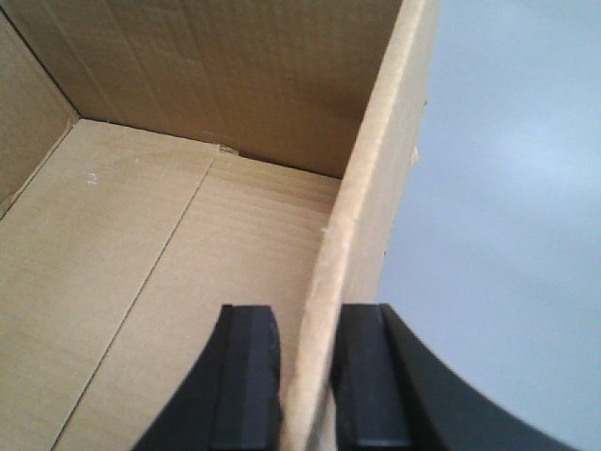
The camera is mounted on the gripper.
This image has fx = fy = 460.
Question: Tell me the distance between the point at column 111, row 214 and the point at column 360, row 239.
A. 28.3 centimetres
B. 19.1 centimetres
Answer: A.

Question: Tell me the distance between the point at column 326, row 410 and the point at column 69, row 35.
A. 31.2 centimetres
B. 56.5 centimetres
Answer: A.

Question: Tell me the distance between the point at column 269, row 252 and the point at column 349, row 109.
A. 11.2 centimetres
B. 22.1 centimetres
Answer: A.

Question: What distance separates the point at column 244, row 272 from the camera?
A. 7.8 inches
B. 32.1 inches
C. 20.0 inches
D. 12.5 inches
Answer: D.

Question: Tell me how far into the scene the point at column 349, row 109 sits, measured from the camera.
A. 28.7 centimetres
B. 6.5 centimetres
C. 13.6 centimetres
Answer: A.

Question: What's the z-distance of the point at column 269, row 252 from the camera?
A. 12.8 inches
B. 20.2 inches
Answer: A.

